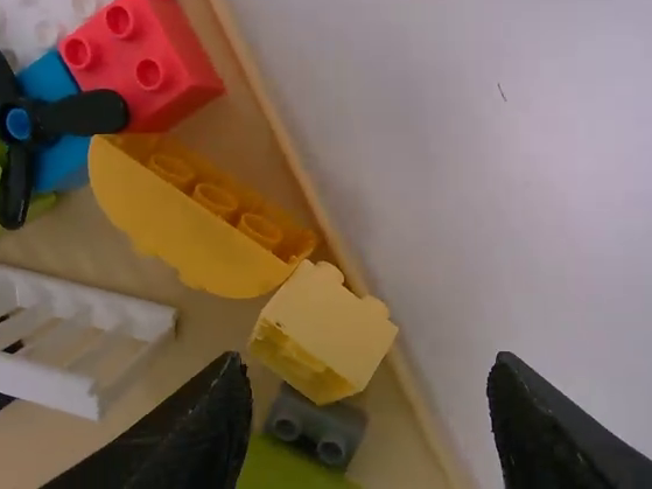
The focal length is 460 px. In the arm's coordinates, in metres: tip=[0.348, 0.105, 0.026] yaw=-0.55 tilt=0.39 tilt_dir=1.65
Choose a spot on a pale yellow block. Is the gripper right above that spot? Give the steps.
Pale yellow block: pixel (328, 332)
Where the gripper would land: (391, 326)
Error right in the picture ~ -0.015 m
Error up in the picture ~ 0.001 m
Picture right, in the arm's axes = (cos(yaw), sin(yaw)) = (cos(-0.55), sin(-0.55)) = (0.853, -0.523)
Picture up, in the arm's axes = (-sin(yaw), cos(yaw)) = (0.523, 0.853)
Move = error right * picture right + error up * picture up = -0.015 * (0.853, -0.523) + 0.001 * (0.523, 0.853) = (-0.012, 0.009) m
Target = tip + move = (0.348, 0.105) + (-0.012, 0.009) = (0.336, 0.114) m
Length of the move = sqrt((-0.012)**2 + 0.009**2) = 0.015 m
Lined up (within 0.02 m)? 0.015 < 0.02, so yes
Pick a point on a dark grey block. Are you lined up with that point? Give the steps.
Dark grey block: pixel (315, 425)
Where the gripper would land: (391, 326)
Error right in the picture ~ -0.026 m
Error up in the picture ~ -0.038 m
Picture right, in the arm's axes = (cos(yaw), sin(yaw)) = (cos(-0.55), sin(-0.55)) = (0.853, -0.523)
Picture up, in the arm's axes = (-sin(yaw), cos(yaw)) = (0.523, 0.853)
Move = error right * picture right + error up * picture up = -0.026 * (0.853, -0.523) + (-0.038) * (0.523, 0.853) = (-0.042, -0.019) m
Target = tip + move = (0.348, 0.105) + (-0.042, -0.019) = (0.306, 0.086) m
Length of the move = sqrt((-0.042)**2 + (-0.019)**2) = 0.046 m
Lined up (within 0.02 m)? 0.046 >= 0.02, so no
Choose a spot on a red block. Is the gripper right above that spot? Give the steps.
Red block: pixel (145, 58)
Where the gripper would land: (391, 326)
Error right in the picture ~ -0.067 m
Error up in the picture ~ 0.073 m
Picture right, in the arm's axes = (cos(yaw), sin(yaw)) = (cos(-0.55), sin(-0.55)) = (0.853, -0.523)
Picture up, in the arm's axes = (-sin(yaw), cos(yaw)) = (0.523, 0.853)
Move = error right * picture right + error up * picture up = -0.067 * (0.853, -0.523) + 0.073 * (0.523, 0.853) = (-0.019, 0.097) m
Target = tip + move = (0.348, 0.105) + (-0.019, 0.097) = (0.329, 0.202) m
Length of the move = sqrt((-0.019)**2 + 0.097**2) = 0.099 m
Lined up (within 0.02 m)? 0.099 >= 0.02, so no
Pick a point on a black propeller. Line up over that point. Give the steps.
Black propeller: pixel (68, 117)
Where the gripper would land: (391, 326)
Error right in the picture ~ -0.090 m
Error up in the picture ~ 0.057 m
Picture right, in the arm's axes = (cos(yaw), sin(yaw)) = (cos(-0.55), sin(-0.55)) = (0.853, -0.523)
Picture up, in the arm's axes = (-sin(yaw), cos(yaw)) = (0.523, 0.853)
Move = error right * picture right + error up * picture up = -0.090 * (0.853, -0.523) + 0.057 * (0.523, 0.853) = (-0.047, 0.096) m
Target = tip + move = (0.348, 0.105) + (-0.047, 0.096) = (0.301, 0.201) m
Length of the move = sqrt((-0.047)**2 + 0.096**2) = 0.107 m
Lined up before moving (within 0.02 m)? 0.107 >= 0.02, so no
